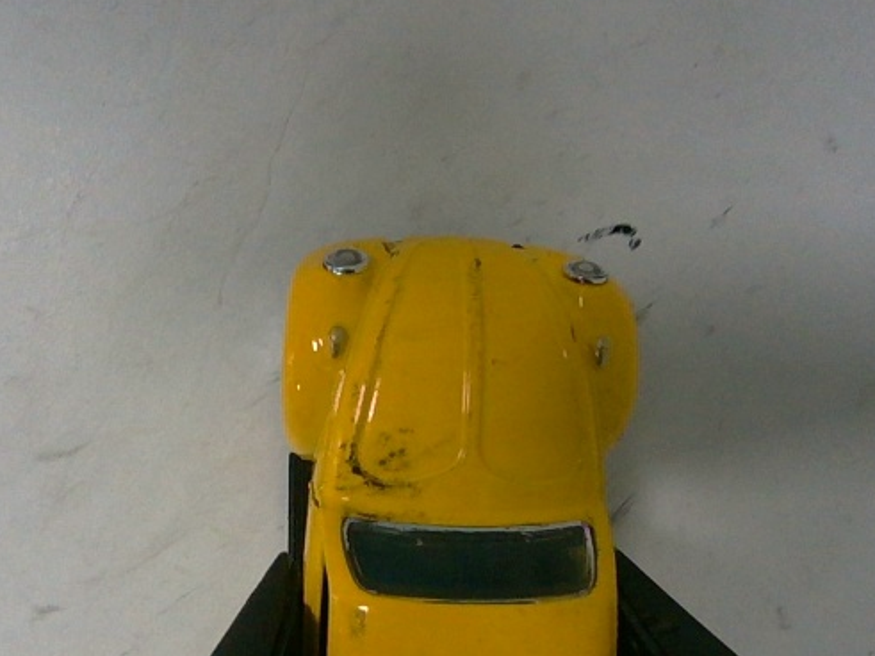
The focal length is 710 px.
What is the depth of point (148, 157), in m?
0.103
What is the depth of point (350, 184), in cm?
10.5
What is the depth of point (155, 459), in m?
0.110
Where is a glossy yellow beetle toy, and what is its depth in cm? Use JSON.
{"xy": [462, 371], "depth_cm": 8.0}
